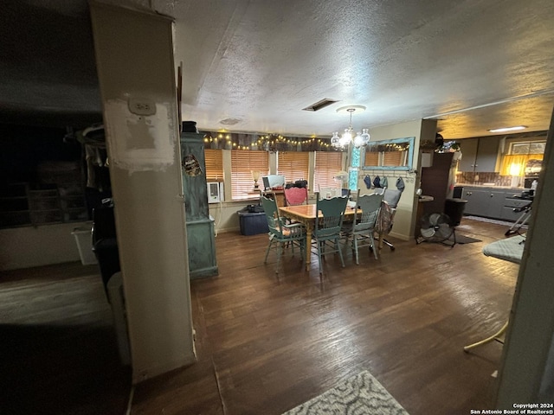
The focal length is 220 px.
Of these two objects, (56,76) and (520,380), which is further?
(56,76)

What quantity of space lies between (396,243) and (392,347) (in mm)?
2717

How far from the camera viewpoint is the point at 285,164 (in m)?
5.36

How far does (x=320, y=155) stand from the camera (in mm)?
5672

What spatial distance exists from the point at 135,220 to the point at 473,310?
9.74ft

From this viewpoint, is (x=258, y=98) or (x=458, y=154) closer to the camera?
(x=258, y=98)

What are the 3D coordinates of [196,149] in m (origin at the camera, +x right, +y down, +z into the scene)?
(-0.92, -0.67, 2.56)

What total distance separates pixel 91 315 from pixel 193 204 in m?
1.43

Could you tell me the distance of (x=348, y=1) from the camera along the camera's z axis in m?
1.10

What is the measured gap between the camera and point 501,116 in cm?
359

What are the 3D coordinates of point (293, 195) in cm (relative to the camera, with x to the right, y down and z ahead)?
(31, -21, 412)

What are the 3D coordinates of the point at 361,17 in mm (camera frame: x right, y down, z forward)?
(459, -1034, 1224)

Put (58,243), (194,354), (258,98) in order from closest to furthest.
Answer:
(194,354) → (258,98) → (58,243)

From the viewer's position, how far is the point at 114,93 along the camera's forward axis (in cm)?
115

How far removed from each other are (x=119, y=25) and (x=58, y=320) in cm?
252

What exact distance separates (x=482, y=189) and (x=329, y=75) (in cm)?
624

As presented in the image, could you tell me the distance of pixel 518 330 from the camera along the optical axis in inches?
24.0

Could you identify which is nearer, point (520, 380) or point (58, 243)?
point (520, 380)

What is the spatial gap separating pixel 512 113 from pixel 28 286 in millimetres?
6961

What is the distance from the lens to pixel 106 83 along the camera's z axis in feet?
3.69

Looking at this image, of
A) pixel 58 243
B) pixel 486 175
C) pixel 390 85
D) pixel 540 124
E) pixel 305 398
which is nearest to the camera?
pixel 305 398

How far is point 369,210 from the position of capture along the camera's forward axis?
10.3 feet

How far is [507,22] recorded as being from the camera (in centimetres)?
127
